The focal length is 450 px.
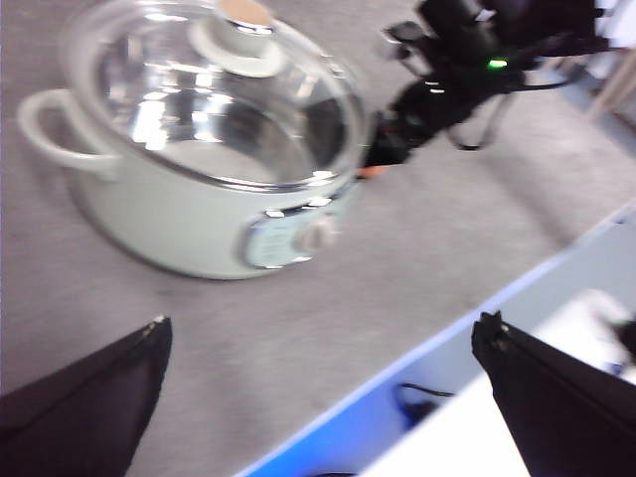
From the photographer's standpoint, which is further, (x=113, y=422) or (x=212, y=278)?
(x=212, y=278)

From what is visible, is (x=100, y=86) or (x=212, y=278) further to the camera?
(x=212, y=278)

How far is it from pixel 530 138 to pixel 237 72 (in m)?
0.611

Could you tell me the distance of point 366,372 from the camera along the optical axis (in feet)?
1.332

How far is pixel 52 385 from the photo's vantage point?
9.0 cm

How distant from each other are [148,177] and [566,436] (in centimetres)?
27.7

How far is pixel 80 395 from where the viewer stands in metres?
0.089

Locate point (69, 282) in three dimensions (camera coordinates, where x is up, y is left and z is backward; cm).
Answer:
(-3.5, 20.3, -36.0)

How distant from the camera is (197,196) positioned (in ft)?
0.993

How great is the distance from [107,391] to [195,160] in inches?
15.21

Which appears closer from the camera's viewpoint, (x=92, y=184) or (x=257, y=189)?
(x=257, y=189)

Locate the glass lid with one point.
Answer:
[213, 94]

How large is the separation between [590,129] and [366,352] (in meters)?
0.743

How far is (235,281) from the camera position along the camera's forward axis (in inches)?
16.25

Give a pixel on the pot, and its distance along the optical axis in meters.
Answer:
(198, 214), 0.315 meters

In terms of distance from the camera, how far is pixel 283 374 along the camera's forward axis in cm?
37.8

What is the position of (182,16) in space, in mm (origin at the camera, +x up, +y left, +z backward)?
(191, 122, -388)

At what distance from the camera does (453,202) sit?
598 mm

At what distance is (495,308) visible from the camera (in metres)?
0.512
